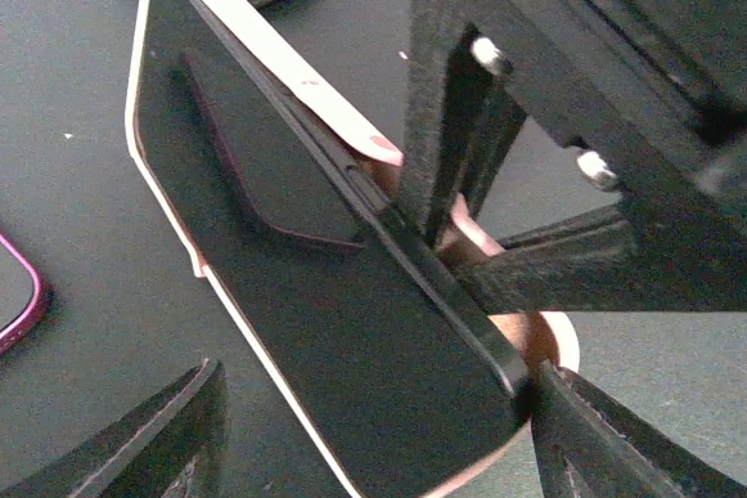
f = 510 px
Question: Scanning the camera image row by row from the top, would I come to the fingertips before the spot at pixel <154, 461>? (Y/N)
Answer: Y

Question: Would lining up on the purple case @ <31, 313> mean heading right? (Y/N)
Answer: N

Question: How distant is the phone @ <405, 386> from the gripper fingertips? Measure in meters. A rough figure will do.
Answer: 0.01 meters

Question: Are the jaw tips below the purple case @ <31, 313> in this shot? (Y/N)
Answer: Y

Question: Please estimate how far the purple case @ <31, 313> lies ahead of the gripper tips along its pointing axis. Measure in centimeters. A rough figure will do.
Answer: 5 centimeters

